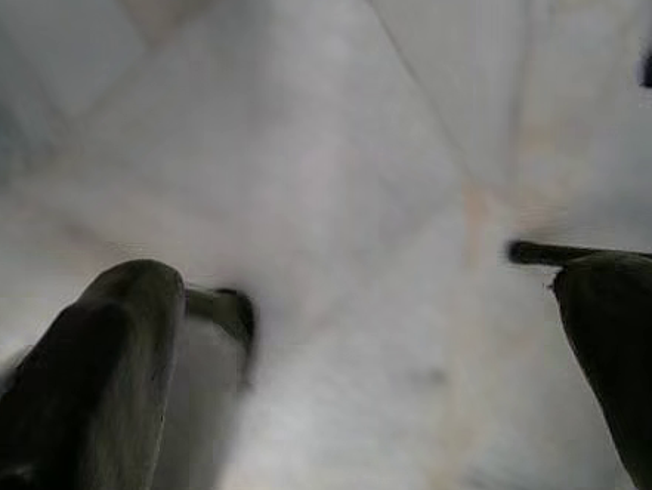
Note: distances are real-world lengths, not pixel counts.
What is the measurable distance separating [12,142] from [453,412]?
0.56 meters

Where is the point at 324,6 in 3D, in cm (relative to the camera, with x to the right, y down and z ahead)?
(-0.2, -25.0, 61.6)

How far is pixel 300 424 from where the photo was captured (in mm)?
665

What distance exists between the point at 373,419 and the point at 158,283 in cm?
62.2

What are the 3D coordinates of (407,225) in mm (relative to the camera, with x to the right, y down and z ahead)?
(87, -22, 657)

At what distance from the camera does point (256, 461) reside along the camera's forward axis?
2.169 feet

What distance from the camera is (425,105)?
25.37 inches

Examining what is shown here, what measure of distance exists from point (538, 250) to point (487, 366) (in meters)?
0.14

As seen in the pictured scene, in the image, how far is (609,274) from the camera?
95 mm

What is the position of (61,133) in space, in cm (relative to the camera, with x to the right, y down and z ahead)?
(-27.3, -11.4, 59.2)

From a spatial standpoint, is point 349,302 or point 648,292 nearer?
point 648,292

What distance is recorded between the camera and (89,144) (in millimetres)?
597

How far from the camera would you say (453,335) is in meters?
0.68

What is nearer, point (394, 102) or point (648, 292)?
point (648, 292)

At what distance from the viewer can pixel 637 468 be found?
85mm

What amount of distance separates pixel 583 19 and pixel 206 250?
1.581 feet

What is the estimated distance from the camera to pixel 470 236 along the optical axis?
67.0cm

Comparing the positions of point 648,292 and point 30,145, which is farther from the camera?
point 30,145

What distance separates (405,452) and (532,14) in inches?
19.83

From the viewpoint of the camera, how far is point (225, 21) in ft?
1.98

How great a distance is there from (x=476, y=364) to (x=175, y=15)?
501mm
